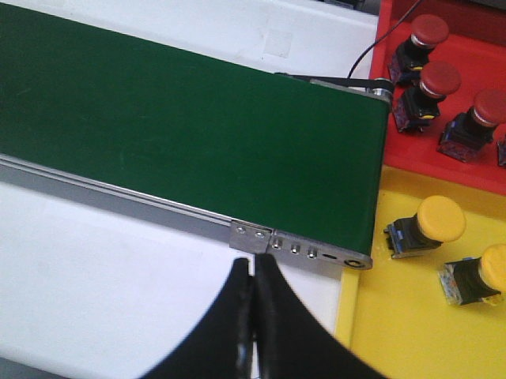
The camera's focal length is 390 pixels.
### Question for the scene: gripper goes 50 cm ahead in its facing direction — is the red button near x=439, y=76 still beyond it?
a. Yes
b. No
b

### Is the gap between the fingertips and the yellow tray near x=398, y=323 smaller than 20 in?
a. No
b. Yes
b

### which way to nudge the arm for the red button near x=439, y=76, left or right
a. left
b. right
b

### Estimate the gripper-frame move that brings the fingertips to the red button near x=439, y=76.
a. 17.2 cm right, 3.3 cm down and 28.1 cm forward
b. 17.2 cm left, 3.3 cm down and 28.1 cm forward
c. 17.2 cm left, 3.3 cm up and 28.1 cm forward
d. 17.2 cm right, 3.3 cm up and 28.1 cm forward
d

